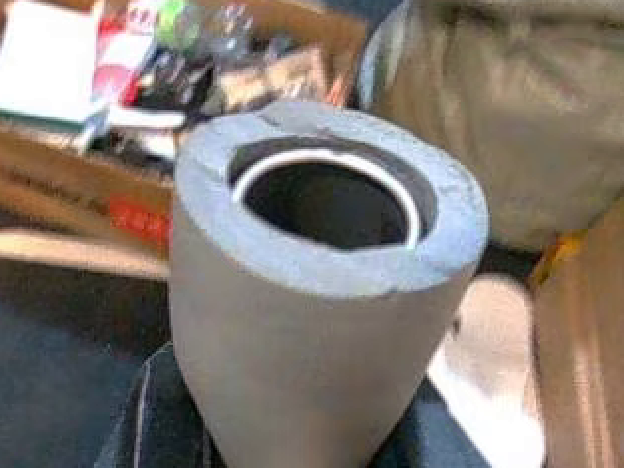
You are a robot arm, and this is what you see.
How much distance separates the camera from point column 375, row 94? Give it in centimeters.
Close to 101.2 cm.
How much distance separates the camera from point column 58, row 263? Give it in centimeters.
Close to 96.2 cm.
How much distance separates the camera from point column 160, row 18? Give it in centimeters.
Close to 99.1 cm.
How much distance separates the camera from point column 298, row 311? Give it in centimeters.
Close to 6.3 cm.
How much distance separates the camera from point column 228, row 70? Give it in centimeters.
Close to 99.9 cm.
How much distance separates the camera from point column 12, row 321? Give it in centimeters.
Close to 91.2 cm.
